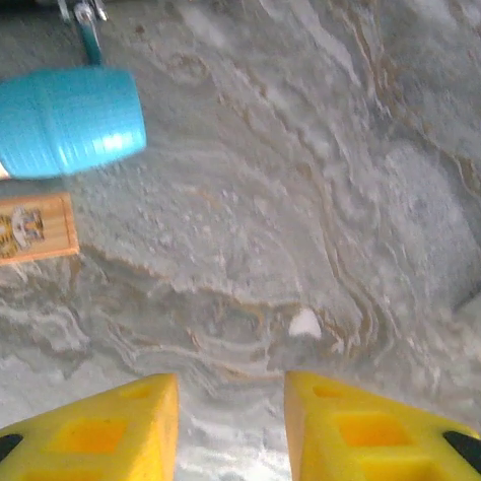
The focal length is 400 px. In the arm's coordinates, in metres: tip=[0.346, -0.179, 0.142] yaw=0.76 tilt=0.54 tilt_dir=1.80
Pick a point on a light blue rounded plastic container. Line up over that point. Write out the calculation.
Light blue rounded plastic container: at (60, 122)
Where the gripper would land: (161, 312)
Gap right in the picture ≈ -0.047 m
Gap up in the picture ≈ 0.084 m
Picture right, in the arm's axes = (cos(yaw), sin(yaw)) = (cos(0.76), sin(0.76)) = (0.725, 0.689)
Picture up, in the arm's axes = (-sin(yaw), cos(yaw)) = (-0.689, 0.725)
Move = gap right × picture right + gap up × picture up = -0.047 × (0.725, 0.689) + 0.084 × (-0.689, 0.725) = (-0.092, 0.029) m
New position = tip + move = (0.346, -0.179) + (-0.092, 0.029) = (0.254, -0.150) m
Length of the move = √((-0.092)² + 0.029²) = 0.096 m
Lined up before the move (within 0.02 m)? 0.096 ≥ 0.02, so no
